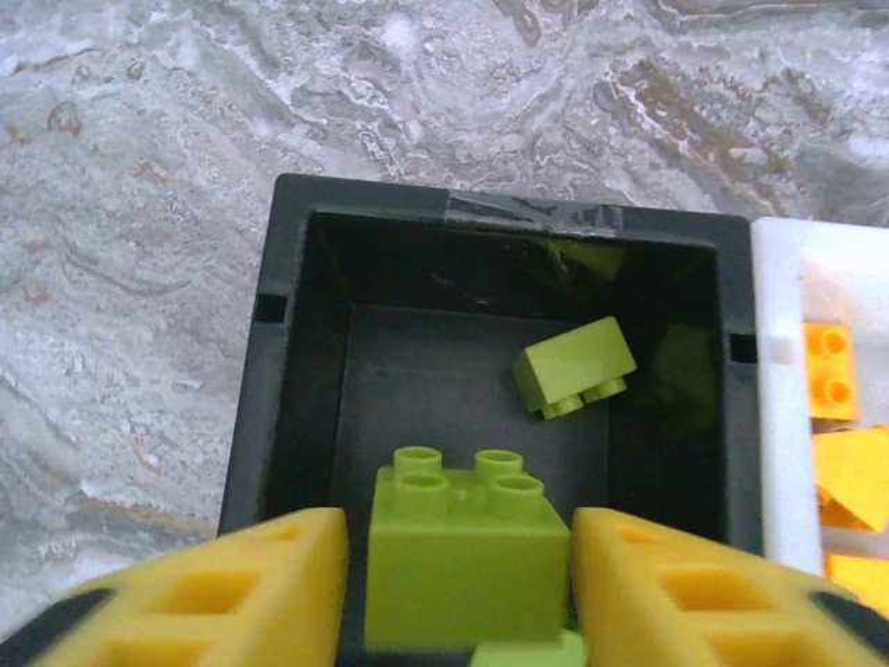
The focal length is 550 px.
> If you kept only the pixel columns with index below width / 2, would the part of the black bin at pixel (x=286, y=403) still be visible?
yes
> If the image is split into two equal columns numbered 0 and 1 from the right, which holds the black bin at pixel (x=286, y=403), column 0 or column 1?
column 1
